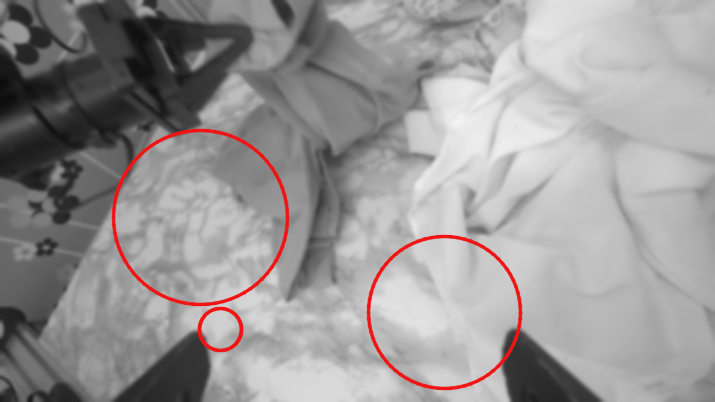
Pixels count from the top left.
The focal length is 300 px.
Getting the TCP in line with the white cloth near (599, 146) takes 165 mm to the right and 13 mm up.
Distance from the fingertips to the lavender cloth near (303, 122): 262 mm.
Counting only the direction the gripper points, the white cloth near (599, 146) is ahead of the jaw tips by 123 mm.
